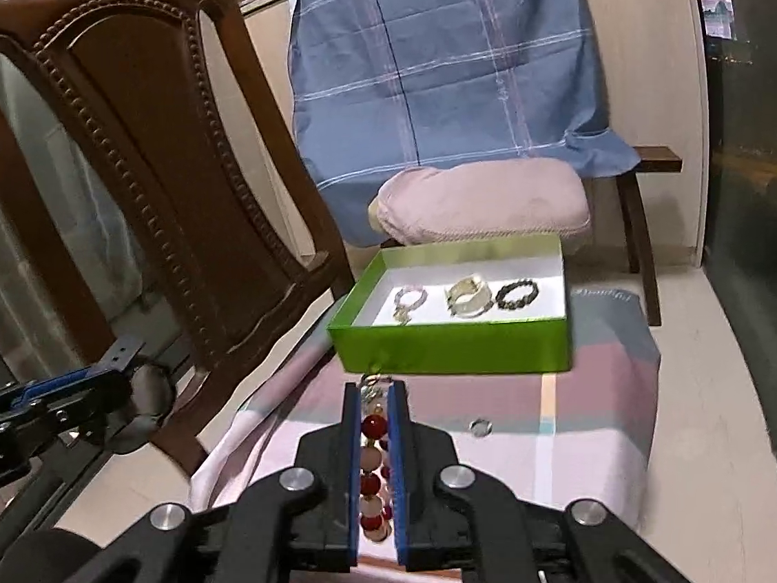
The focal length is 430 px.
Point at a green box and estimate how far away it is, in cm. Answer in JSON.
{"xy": [452, 355], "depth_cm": 45.7}
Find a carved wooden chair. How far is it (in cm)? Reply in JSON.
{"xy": [122, 151], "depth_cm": 35.9}
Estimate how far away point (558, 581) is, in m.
0.055
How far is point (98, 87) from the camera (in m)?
0.330
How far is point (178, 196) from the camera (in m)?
0.419
